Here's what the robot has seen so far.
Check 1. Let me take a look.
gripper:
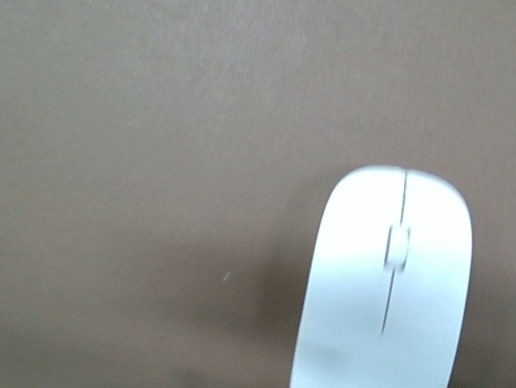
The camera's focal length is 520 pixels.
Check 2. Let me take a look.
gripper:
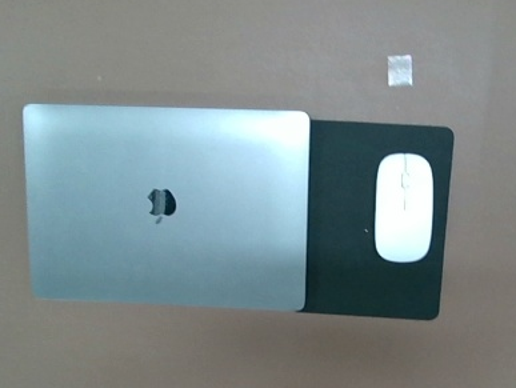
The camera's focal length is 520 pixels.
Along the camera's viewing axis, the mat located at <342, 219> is 544 mm out.
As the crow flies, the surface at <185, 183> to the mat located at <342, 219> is 169 mm.
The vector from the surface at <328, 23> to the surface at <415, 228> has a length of 230 mm.
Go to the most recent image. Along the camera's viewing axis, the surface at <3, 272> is 622 mm out.
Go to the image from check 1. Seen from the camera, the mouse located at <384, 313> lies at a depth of 171 mm.
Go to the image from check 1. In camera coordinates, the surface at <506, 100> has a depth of 190 mm.
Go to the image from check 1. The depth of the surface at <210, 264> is 208 mm.
